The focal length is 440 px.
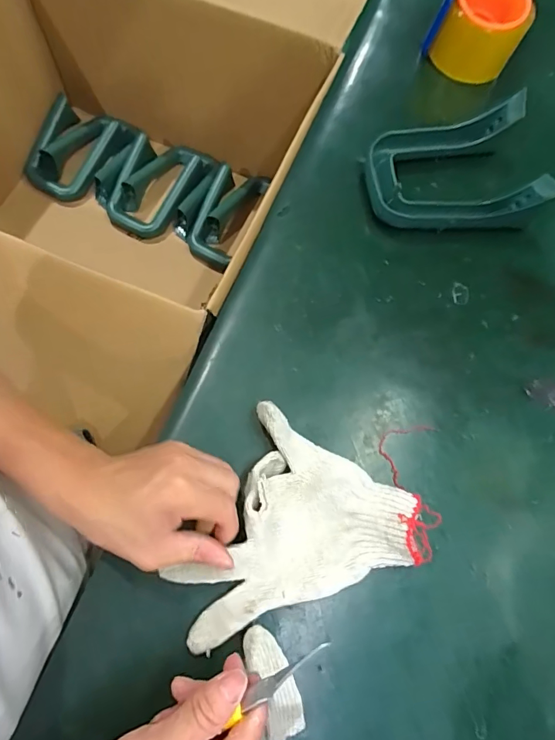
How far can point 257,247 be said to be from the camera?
447 mm

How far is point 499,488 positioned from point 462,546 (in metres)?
0.062

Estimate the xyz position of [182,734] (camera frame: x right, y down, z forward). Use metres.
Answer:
(-0.052, 0.197, 0.227)

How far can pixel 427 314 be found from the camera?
0.429 m

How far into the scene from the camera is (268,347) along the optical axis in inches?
16.15

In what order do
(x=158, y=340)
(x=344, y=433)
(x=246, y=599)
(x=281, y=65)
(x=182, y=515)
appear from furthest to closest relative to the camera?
(x=281, y=65) → (x=158, y=340) → (x=344, y=433) → (x=246, y=599) → (x=182, y=515)

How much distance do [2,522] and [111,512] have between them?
7.5 cm

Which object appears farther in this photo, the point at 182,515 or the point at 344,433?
the point at 344,433

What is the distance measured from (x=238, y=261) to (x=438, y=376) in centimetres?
22.2

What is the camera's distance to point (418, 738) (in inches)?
12.35

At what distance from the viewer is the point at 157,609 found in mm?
323

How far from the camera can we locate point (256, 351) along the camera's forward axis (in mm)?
408

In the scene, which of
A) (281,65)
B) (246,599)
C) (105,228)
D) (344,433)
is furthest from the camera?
(105,228)

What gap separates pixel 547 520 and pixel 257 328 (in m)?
0.295

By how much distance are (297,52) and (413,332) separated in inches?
15.90

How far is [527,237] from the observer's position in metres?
0.466

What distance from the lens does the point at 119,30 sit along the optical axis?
0.577 metres

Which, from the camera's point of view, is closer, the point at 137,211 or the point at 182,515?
the point at 182,515

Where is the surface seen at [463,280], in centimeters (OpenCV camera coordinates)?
(18.1, -8.7, 44.4)

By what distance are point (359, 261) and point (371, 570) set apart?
28.5 centimetres

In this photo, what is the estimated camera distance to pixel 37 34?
629 millimetres

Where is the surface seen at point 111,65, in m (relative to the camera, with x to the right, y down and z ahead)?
(-0.247, -0.447, 0.642)
